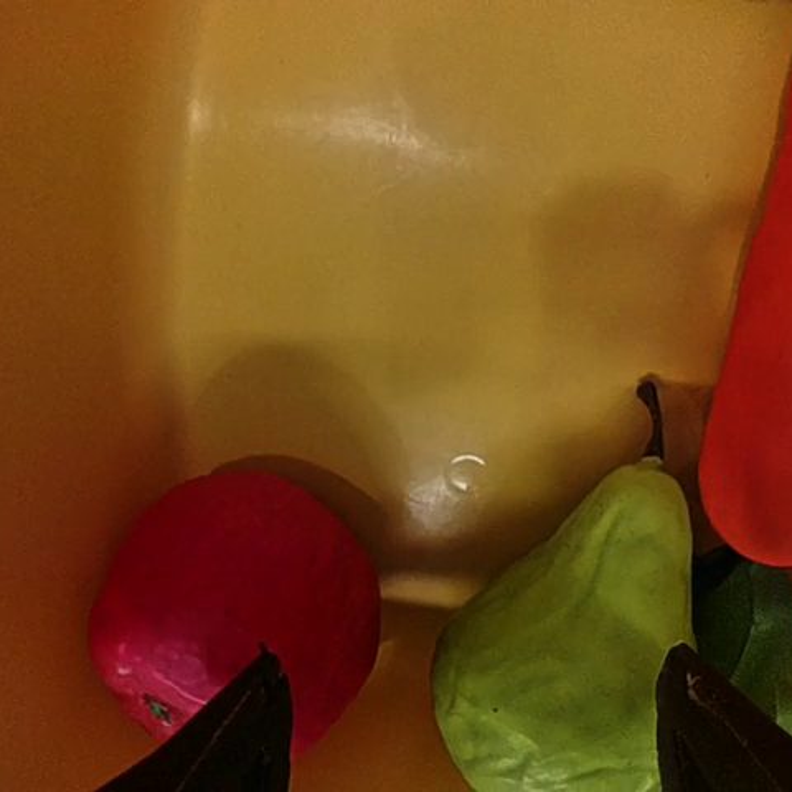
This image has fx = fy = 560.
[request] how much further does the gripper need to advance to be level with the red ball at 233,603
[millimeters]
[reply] 17 mm
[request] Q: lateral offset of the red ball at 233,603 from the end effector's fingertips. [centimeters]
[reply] left by 5.1 cm
